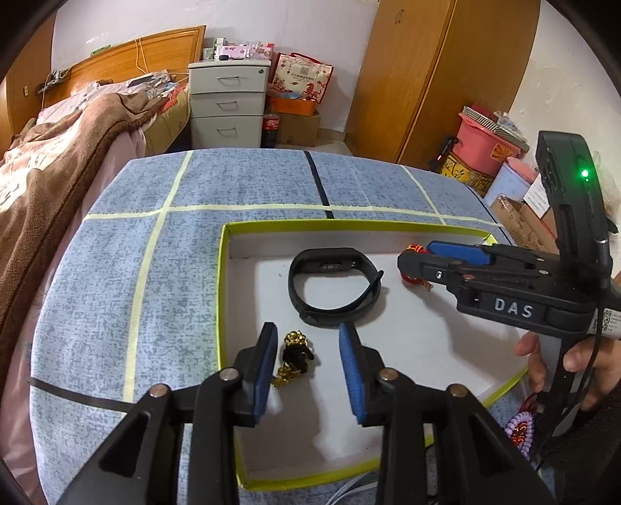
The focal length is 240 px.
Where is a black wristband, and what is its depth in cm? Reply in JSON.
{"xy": [339, 258], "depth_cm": 16.8}
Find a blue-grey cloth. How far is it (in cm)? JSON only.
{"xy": [171, 362], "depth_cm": 11.5}
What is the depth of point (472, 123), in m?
0.678
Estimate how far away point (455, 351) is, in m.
0.150
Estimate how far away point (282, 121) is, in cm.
126.4
